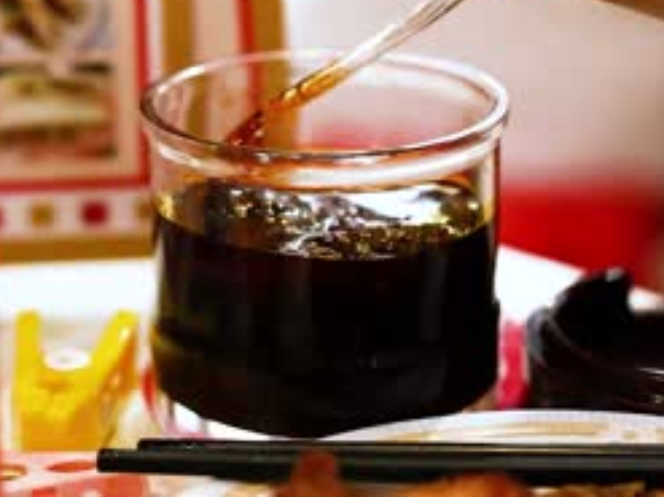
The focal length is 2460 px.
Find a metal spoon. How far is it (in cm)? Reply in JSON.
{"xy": [361, 55], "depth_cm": 56.1}
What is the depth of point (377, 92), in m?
0.593
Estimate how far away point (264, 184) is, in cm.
52.9
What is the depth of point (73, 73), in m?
0.642
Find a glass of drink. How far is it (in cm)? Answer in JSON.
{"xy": [323, 245], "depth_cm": 52.6}
